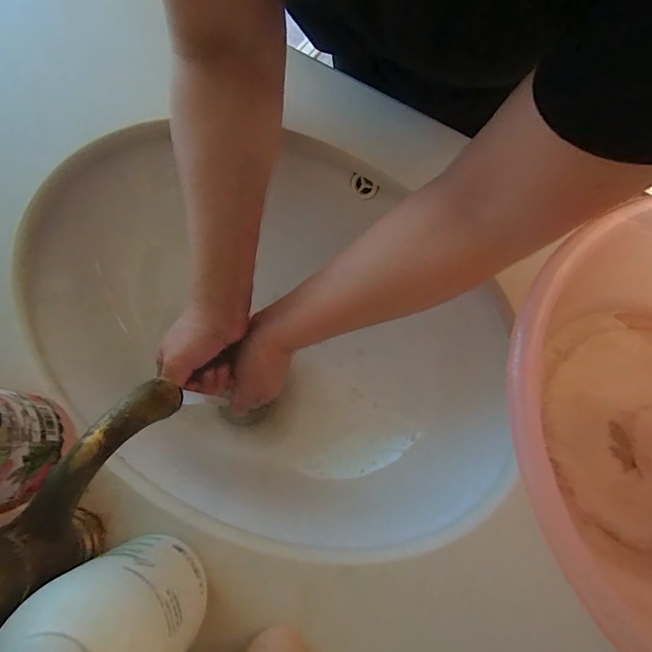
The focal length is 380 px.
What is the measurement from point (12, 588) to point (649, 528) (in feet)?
1.308

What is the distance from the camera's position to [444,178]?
0.908 feet

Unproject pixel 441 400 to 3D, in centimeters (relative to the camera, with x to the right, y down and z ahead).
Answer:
(12.1, 7.9, 40.9)

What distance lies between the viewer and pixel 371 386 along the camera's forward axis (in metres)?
0.448

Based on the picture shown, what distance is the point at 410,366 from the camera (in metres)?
0.440

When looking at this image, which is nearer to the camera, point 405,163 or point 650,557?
point 650,557

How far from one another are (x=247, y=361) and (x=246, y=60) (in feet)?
0.817

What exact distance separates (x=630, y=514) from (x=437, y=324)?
0.228 meters

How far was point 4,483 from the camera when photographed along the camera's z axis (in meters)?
0.221

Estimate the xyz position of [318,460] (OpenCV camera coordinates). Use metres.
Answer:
(-0.009, 0.148, 0.424)

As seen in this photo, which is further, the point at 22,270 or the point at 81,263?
the point at 81,263

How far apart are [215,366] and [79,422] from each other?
11.4 cm

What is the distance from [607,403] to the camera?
30.9 cm

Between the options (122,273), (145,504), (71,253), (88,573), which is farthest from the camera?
(122,273)

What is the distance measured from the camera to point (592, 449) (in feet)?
0.983

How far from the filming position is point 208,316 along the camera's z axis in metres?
0.336

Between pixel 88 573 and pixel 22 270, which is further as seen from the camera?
pixel 22 270

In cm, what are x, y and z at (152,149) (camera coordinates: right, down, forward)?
(-19.5, -19.8, 41.8)

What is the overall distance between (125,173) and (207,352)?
22.5 cm

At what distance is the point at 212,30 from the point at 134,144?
19.3 cm

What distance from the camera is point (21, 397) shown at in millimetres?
248

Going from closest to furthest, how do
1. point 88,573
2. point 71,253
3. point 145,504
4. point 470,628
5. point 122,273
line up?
1. point 88,573
2. point 145,504
3. point 470,628
4. point 71,253
5. point 122,273

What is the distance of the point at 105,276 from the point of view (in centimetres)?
40.4
